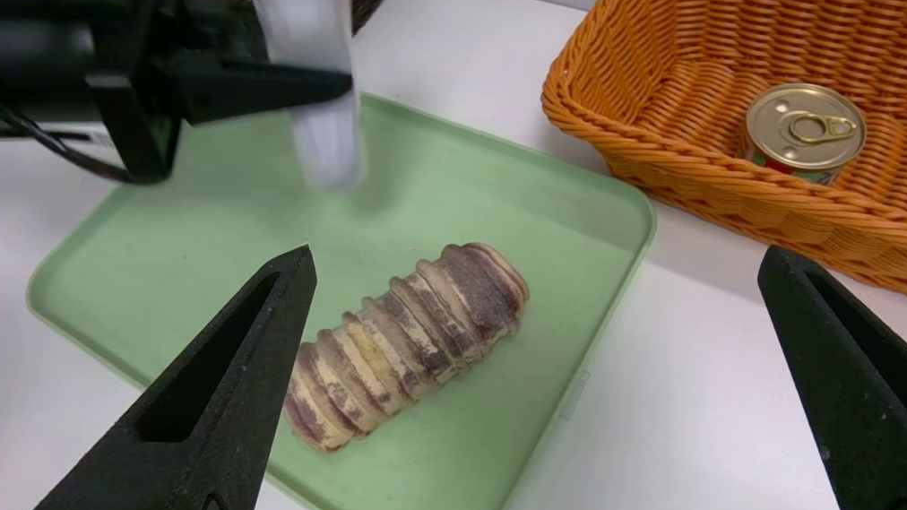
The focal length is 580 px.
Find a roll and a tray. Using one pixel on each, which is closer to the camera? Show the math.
Roll: pixel (409, 344), depth ≈ 31.4 cm
Tray: pixel (177, 260), depth ≈ 41.7 cm
Depths: 31.4 < 41.7
Closer to the camera: roll
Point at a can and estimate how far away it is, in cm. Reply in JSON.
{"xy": [803, 133], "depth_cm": 34.1}
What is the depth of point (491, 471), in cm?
31.6
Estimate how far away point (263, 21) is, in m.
0.24
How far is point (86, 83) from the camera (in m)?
0.22
